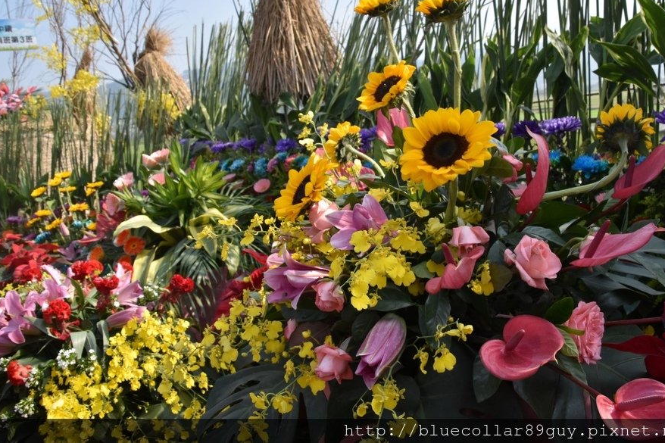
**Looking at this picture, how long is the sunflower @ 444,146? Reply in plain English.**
I'd guess 14.1 cm.

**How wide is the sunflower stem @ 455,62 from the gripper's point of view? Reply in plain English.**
Approximately 1.3 cm.

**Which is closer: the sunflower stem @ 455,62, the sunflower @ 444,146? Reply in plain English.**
That's the sunflower.

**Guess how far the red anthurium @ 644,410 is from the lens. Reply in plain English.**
It's 79.5 cm away.

